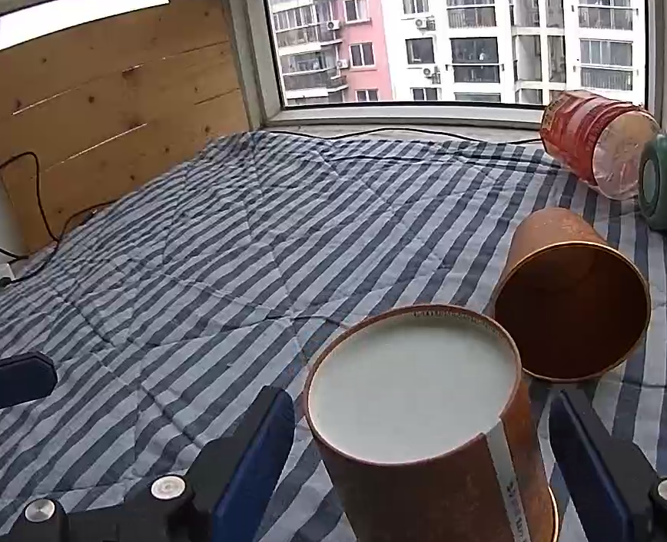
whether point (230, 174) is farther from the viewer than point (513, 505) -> Yes
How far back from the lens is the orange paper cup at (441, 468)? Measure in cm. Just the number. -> 8.9
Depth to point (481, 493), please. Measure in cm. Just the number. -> 9.5
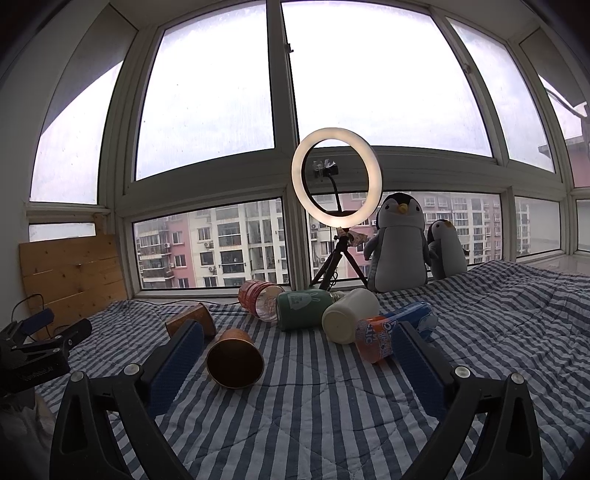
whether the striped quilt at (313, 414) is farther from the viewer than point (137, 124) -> No
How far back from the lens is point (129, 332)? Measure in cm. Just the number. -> 41.9
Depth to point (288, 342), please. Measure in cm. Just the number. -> 38.2
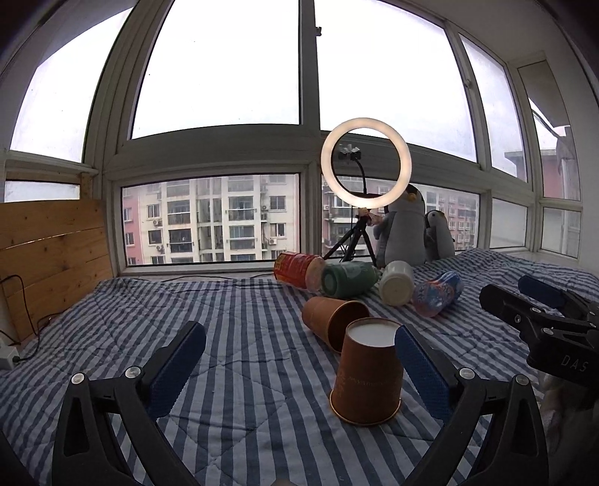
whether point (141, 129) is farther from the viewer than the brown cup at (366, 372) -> Yes
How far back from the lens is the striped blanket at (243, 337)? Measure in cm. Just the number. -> 32.9
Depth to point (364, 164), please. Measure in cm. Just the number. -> 67.1
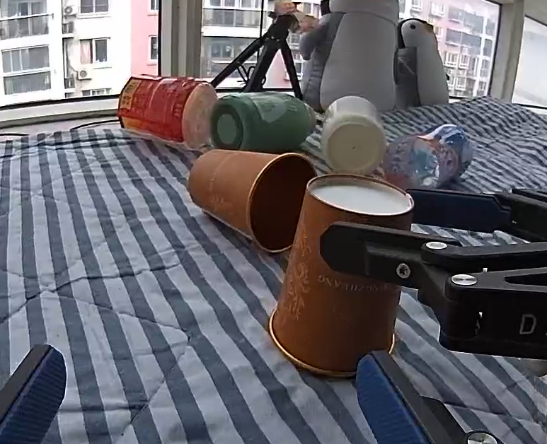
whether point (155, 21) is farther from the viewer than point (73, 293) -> Yes
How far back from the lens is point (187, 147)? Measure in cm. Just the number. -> 49.0
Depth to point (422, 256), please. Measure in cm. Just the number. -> 13.9
